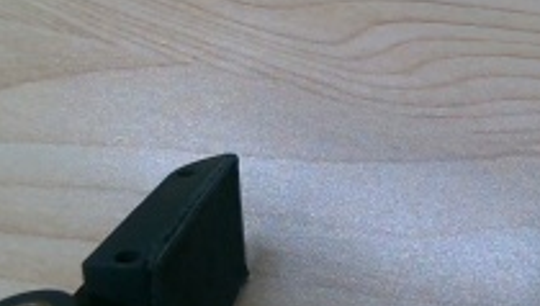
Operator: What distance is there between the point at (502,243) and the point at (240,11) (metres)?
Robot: 0.083m
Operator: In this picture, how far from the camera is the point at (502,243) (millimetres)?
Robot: 100mm
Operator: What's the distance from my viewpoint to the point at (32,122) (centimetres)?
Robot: 13.2cm
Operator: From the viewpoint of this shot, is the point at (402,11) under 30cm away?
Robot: yes
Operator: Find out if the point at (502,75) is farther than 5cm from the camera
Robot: yes
